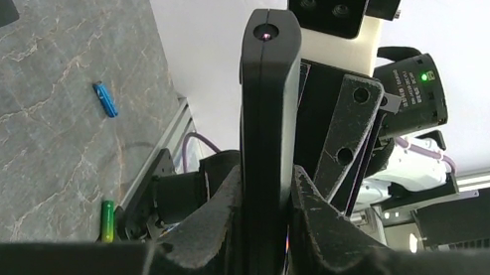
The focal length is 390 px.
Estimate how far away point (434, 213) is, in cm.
100.1
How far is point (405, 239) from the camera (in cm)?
107.3
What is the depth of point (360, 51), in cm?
22.1
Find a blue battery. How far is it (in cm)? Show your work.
Location: (101, 90)
Opposite edges: (97, 82), (114, 116)
Size in the image = √((114 − 97)² + (116 − 82)²) = 38 px
Actual size ≈ 4.2 cm
Distance from the camera = focal length × actual size / size in the image = 390 × 4.2 / 38 = 43.1 cm
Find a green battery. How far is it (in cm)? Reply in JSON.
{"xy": [107, 205], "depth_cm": 38.4}
